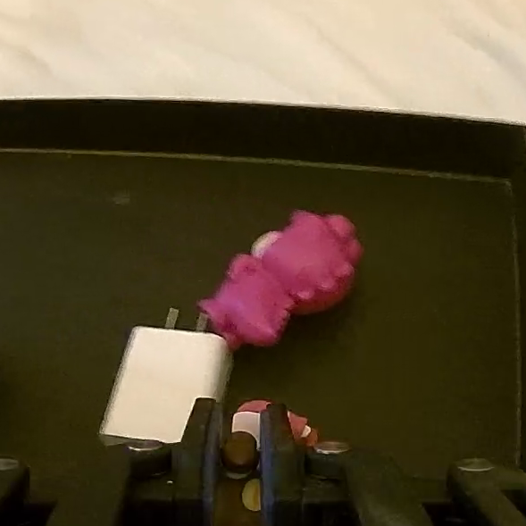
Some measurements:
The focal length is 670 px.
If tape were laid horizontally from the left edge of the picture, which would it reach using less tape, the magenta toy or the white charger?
the white charger

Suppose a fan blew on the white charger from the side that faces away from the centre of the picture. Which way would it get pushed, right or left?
right

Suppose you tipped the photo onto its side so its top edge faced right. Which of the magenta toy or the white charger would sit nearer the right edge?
the magenta toy

